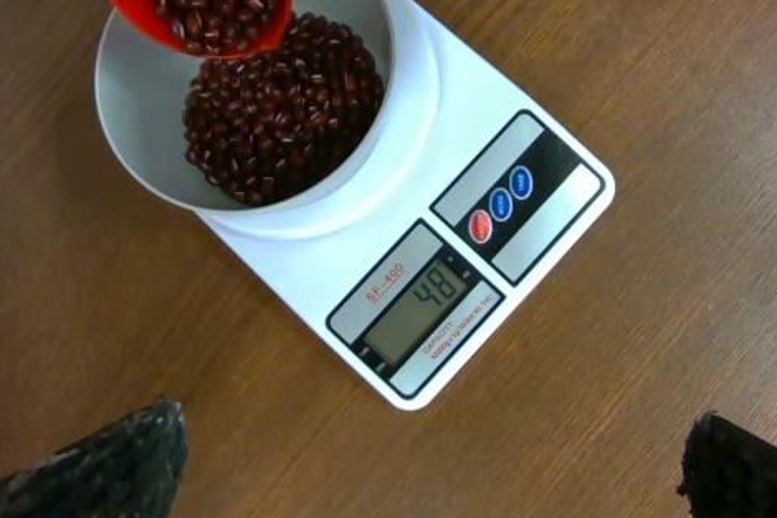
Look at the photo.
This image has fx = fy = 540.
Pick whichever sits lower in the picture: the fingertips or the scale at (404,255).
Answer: the fingertips
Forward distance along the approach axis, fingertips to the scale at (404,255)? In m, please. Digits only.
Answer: 0.16
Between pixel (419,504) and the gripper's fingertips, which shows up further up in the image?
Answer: the gripper's fingertips
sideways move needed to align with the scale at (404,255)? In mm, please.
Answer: left 18
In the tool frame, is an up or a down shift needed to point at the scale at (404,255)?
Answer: down
